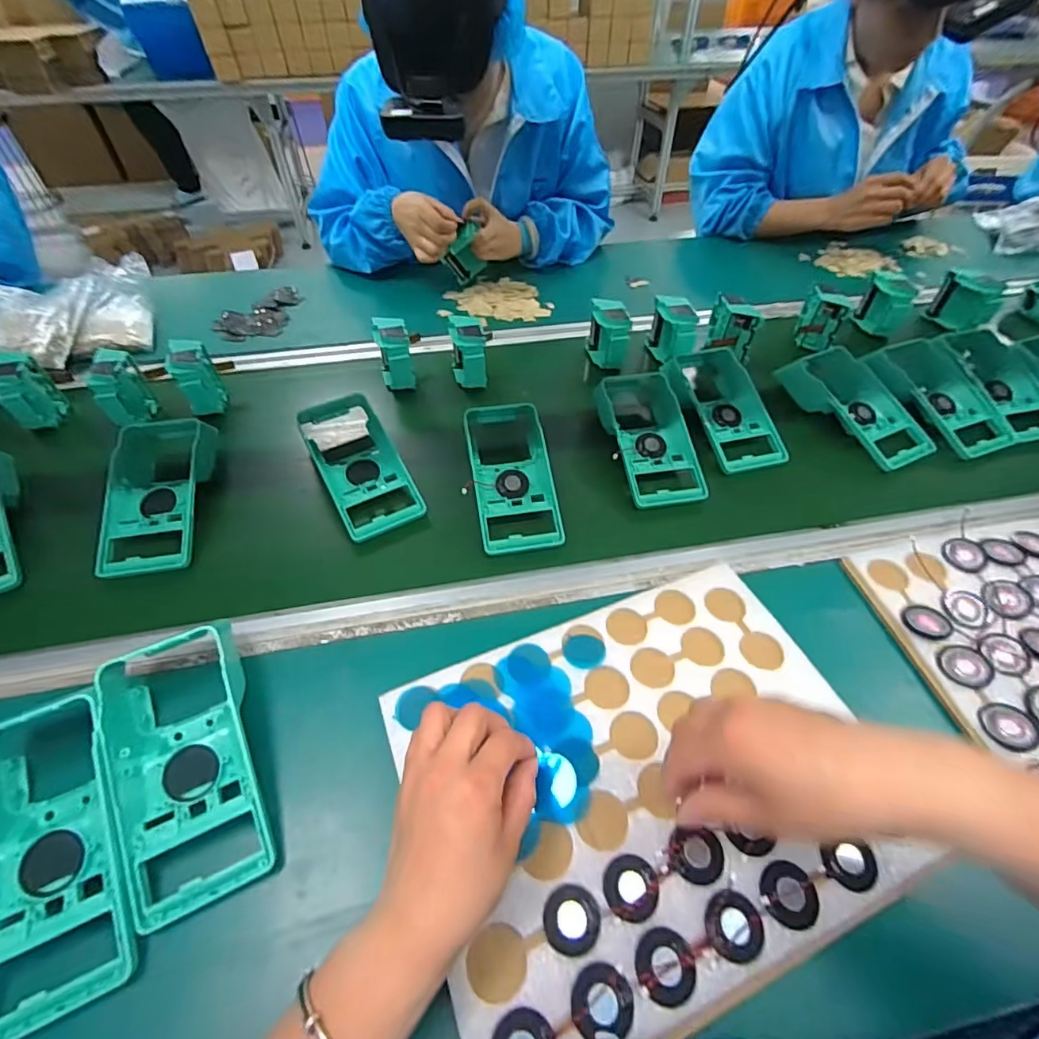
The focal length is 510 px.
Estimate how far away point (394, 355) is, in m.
0.635
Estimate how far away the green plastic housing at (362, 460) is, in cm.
54.4
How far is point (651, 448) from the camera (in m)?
0.559
